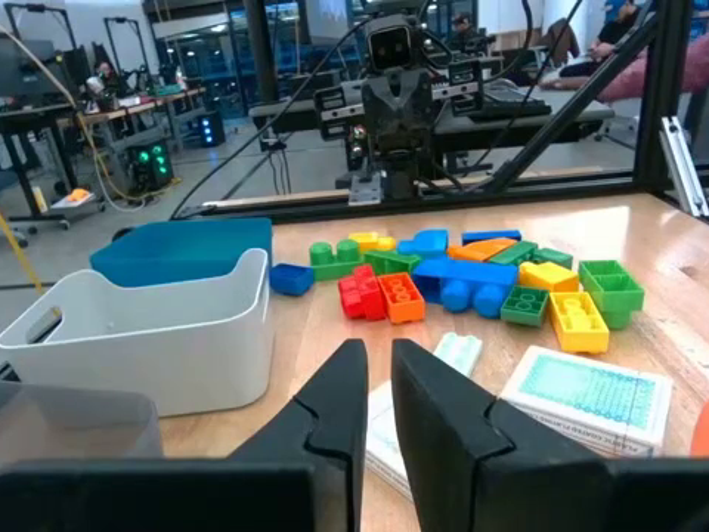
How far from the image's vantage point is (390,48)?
0.52 metres

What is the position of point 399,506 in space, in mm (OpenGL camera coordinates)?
(26, -140, -277)

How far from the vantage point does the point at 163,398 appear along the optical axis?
342 millimetres

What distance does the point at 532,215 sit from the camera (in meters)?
0.70

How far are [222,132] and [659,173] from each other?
397.3cm

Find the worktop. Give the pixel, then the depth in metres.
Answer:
(680, 281), 0.478 metres

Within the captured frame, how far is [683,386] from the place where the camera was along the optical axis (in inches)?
13.57

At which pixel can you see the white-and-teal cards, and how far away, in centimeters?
(587, 398), 31.1 centimeters

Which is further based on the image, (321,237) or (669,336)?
(321,237)

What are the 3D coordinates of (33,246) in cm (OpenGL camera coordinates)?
(-212.4, 13.2, -302.8)

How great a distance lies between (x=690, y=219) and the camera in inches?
24.19

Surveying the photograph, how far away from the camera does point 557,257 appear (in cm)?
48.9

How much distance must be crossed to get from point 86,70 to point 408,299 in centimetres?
370.6

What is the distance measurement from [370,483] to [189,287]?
263 mm

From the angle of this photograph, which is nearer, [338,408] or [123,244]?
[338,408]

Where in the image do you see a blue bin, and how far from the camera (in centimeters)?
(180,246), 61.6 centimeters

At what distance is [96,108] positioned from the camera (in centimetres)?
321.1

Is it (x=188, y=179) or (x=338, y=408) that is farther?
(x=188, y=179)

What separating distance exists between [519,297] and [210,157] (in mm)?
4160

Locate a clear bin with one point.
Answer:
(30,451)

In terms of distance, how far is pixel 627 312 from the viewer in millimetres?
403
